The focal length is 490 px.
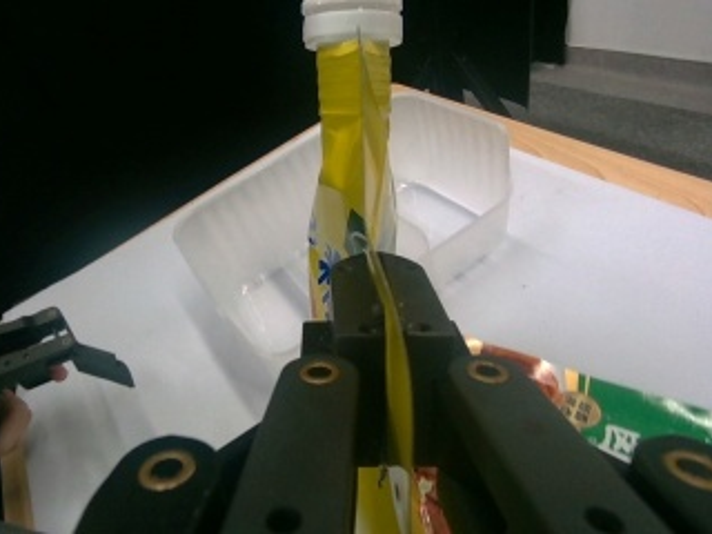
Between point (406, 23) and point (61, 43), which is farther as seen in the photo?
point (406, 23)

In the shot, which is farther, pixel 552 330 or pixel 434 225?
pixel 434 225

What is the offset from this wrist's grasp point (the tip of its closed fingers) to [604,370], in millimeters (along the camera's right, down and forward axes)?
(149, 57, 190)

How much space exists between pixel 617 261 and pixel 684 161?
1.265m

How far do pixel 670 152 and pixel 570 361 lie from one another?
137.5cm

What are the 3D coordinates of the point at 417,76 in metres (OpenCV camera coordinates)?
(0.197, -0.618, 1.581)

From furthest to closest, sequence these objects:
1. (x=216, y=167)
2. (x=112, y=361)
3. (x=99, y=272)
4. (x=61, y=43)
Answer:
1. (x=216, y=167)
2. (x=61, y=43)
3. (x=99, y=272)
4. (x=112, y=361)

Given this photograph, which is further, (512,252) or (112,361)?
(512,252)

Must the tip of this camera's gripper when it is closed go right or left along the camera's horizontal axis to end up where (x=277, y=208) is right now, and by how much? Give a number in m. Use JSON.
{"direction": "left", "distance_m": 0.071}

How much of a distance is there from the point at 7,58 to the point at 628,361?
1232mm

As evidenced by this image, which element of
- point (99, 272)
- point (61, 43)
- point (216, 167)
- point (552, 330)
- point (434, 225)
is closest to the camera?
point (552, 330)

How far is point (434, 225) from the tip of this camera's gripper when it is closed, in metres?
0.326

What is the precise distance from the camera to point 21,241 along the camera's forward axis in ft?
3.819

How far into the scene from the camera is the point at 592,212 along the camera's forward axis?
0.396 m

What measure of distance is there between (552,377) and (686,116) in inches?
61.61

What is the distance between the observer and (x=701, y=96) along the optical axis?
60.48 inches

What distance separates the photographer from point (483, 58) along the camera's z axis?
4.874ft

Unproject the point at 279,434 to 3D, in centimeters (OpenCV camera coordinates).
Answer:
(-0.9, 2.0, 5.8)

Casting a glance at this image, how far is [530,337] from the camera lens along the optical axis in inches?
13.02

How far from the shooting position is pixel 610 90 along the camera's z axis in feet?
5.522

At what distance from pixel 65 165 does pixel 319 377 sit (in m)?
1.311

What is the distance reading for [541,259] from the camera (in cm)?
37.5

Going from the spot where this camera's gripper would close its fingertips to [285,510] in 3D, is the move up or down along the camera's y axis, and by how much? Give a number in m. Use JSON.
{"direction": "down", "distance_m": 0.018}

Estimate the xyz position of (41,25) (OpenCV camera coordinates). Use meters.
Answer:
(-0.669, -0.513, 0.985)

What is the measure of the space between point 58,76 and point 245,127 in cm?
48.9

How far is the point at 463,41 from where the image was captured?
1.495 m

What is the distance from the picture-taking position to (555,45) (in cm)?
184.7
